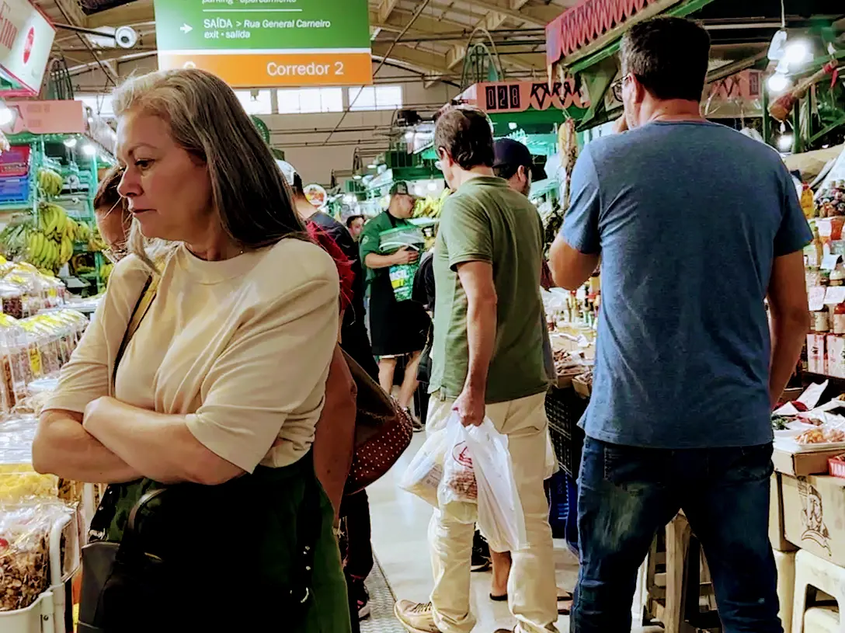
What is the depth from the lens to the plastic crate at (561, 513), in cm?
427.7
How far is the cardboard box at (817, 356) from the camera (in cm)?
302.1
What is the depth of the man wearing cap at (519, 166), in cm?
348.8
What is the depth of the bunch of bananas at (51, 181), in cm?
876.6
